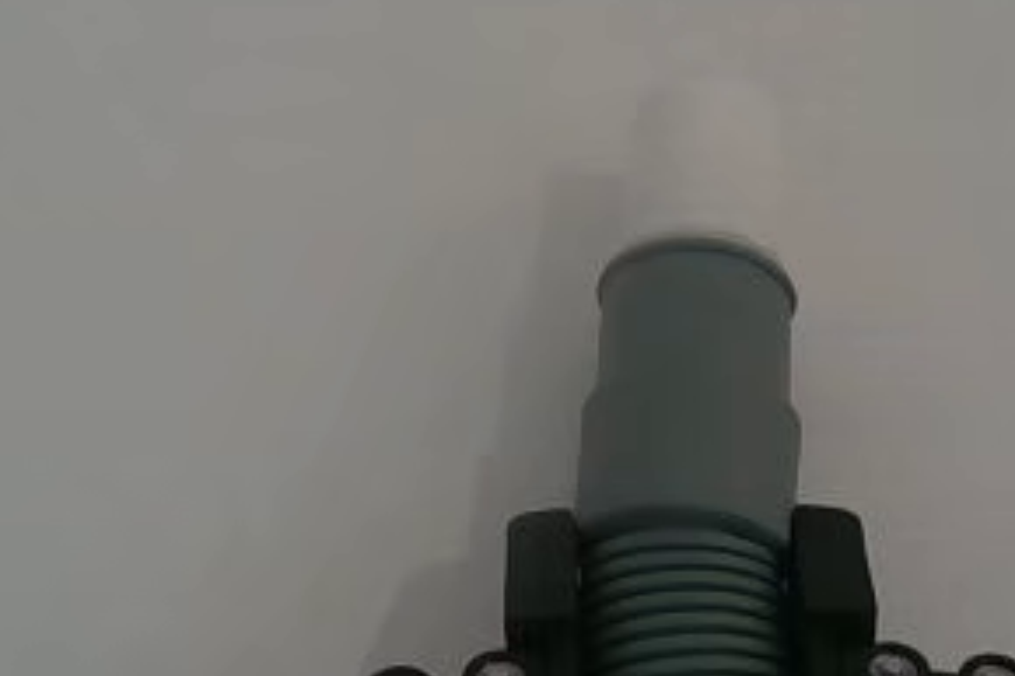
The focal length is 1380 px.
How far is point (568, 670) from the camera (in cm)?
13.6
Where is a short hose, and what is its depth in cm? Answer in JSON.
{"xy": [694, 383], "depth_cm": 15.3}
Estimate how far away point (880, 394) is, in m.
0.161
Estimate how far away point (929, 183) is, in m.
0.179
